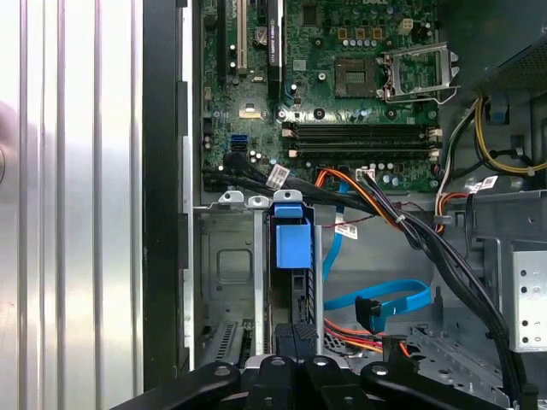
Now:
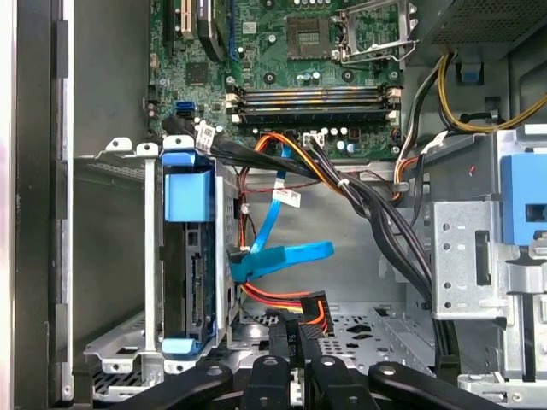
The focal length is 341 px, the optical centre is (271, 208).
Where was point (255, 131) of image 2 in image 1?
[308, 164]
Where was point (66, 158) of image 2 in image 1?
[186, 211]
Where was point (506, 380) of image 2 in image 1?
out of view
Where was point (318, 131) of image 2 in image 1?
[368, 166]
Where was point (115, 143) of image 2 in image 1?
[227, 196]
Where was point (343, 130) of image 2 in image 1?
[389, 165]
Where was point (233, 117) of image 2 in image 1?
[290, 152]
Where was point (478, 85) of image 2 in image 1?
[504, 124]
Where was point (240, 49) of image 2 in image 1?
[293, 87]
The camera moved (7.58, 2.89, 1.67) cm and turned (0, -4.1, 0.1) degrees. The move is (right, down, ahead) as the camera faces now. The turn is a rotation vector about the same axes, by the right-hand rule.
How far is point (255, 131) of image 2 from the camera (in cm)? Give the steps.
In image 1: (308, 164)
Lens distortion: small
Corrected for the turn = (308, 164) rotated by (0, 4.1, -0.1) degrees = (333, 163)
Shift in x = 333 − 255 = 78 px
Pixels from centre = 333 − 271 = 62 px
Depth = (focal length × move right − pixels from centre × move ahead) / shift = (341 × 7.58 − 62 × 1.67) / 78 = (2584.78 − 103.54) / 78 = 2481.24 / 78 = 31.8 cm
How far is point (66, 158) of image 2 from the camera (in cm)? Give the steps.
In image 1: (186, 211)
Lens distortion: small
Corrected for the turn = (186, 211) rotated by (0, 4.1, -0.1) degrees = (212, 211)
Shift in x = 212 − 66 = 146 px
Pixels from centre = 212 − 271 = -59 px
Depth = (focal length × move right − pixels from centre × move ahead) / shift = (341 × 7.58 − (-59) × 1.67) / 146 = (2584.78 − (-98.53)) / 146 = 2683.31 / 146 = 18.4 cm
